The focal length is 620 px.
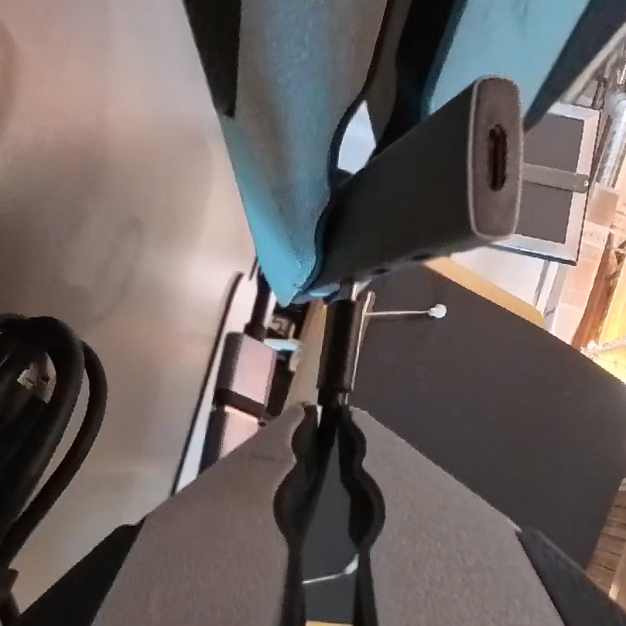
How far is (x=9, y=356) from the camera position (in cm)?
15.8

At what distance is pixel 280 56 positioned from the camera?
121mm

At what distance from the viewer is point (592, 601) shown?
7.5 centimetres

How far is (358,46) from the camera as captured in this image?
0.123m

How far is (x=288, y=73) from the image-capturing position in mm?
123

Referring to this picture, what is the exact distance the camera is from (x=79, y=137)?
7.79 inches

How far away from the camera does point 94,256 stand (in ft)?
0.743

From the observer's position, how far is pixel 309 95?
127 mm
